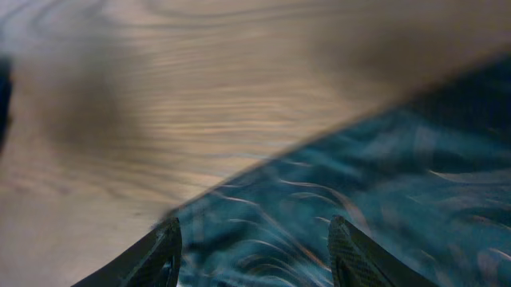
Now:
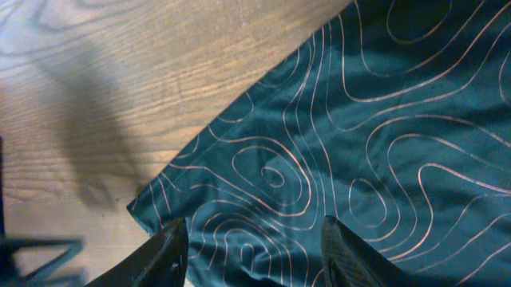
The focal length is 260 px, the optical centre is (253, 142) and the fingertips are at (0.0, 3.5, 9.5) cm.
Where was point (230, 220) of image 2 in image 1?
[265, 265]
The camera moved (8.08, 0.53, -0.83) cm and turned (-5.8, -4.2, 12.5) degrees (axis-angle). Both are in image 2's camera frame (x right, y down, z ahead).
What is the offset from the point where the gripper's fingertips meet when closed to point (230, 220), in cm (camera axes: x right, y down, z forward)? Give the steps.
Same point in image 1: (265, 265)
Lens distortion: small
Without the rotation = (265, 265) rotated by (5.8, 4.2, -12.5) degrees = (306, 228)
Parallax in x = 306 - 230 = 76 px
Pixels from centre = 306 - 253 = 53 px
Depth = (focal length * move right - pixels from centre * move ahead) / parallax = (260 * 8.08 - 53 * (-0.83)) / 76 = (2100.8 - (-43.99)) / 76 = 2144.79 / 76 = 28.2 cm
Right of the camera = (x - centre x) * depth / focal length = (230 - 253) * 28.2 / 260 = -2.5 cm
Down from the camera = (y - centre y) * depth / focal length = (220 - 142) * 28.2 / 260 = 8.5 cm
From the fingertips = (right, down, depth) - fingertips = (-2.5, 8.5, 28.2) - (0.0, 3.5, 9.5) = (-2.5, 5.0, 18.7) cm
Would closing now pinch that exact spot? no
